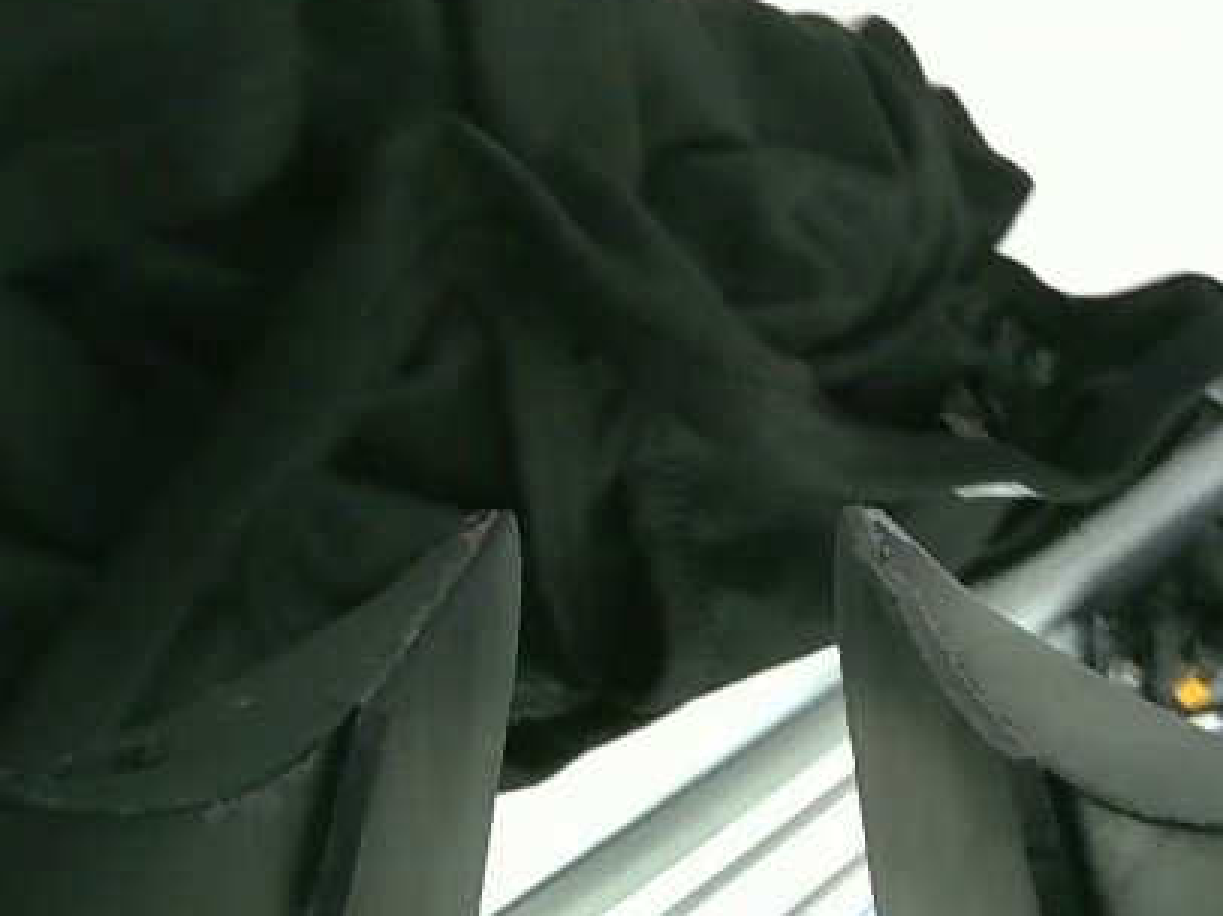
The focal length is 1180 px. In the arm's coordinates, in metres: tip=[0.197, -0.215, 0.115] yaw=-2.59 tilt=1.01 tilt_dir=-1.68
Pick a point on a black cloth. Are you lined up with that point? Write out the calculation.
Black cloth: at (233, 179)
Going straight down, the gripper lands at: (387, 465)
Offset right in the picture ≈ -0.034 m
Offset up in the picture ≈ 0.046 m
Picture right, in the arm's axes = (cos(yaw), sin(yaw)) = (cos(-2.59), sin(-2.59)) = (-0.852, -0.524)
Picture up, in the arm's axes = (-sin(yaw), cos(yaw)) = (0.524, -0.852)
Move = offset right · picture right + offset up · picture up = -0.034 · (-0.852, -0.524) + 0.046 · (0.524, -0.852) = (0.053, -0.021) m
Target = tip + move = (0.197, -0.215) + (0.053, -0.021) = (0.250, -0.236) m
Length of the move = √(0.053² + (-0.021)²) = 0.057 m
Lined up (within 0.02 m)? 0.057 ≥ 0.02, so no
